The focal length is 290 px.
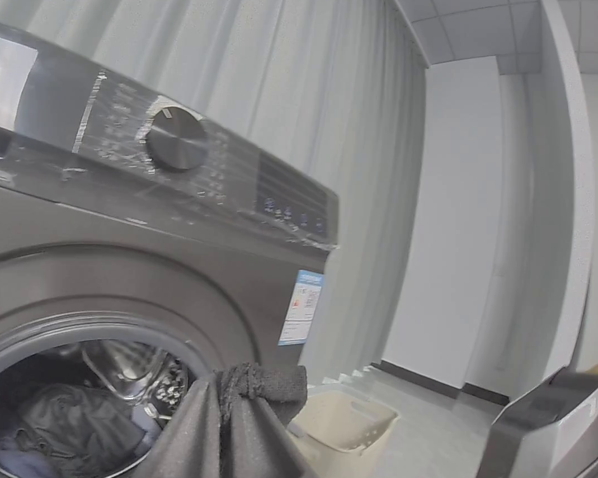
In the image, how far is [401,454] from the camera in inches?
46.82

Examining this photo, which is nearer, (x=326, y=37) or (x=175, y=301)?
(x=175, y=301)

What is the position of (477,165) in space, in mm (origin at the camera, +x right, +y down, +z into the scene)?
(1590, -609, 2417)

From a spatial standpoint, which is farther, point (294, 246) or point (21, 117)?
point (294, 246)

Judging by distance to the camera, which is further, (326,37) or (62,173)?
(326,37)

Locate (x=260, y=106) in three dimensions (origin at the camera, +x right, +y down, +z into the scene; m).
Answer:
(-0.124, -0.487, 1.005)

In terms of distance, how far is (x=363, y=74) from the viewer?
5.370 ft

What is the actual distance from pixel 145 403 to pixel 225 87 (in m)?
0.949

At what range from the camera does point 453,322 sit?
2280mm

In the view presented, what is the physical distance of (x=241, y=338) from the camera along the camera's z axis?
353mm

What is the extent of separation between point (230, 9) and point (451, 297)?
8.025 feet

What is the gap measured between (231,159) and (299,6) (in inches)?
51.57

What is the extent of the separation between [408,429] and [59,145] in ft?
6.227

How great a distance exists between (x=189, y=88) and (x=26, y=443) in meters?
0.936

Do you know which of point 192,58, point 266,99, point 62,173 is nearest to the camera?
point 62,173

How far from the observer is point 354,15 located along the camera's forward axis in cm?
156.5

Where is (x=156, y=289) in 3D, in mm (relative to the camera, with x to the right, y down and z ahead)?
(-136, 51, 258)

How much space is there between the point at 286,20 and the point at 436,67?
2429 millimetres

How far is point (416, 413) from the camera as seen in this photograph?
170.4 centimetres

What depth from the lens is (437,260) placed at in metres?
2.443

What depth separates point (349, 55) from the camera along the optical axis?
1500 mm

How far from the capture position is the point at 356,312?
73.45 inches

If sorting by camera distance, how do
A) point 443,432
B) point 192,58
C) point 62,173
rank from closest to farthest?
point 62,173, point 192,58, point 443,432
